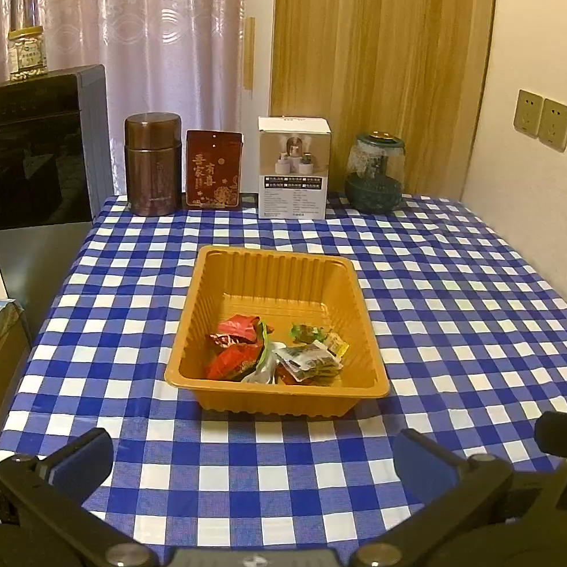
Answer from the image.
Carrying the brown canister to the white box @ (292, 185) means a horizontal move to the right in the frame.
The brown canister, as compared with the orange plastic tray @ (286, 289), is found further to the left in the image.
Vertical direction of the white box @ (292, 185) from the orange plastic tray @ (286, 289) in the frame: up
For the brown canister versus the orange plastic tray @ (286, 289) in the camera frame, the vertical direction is up.
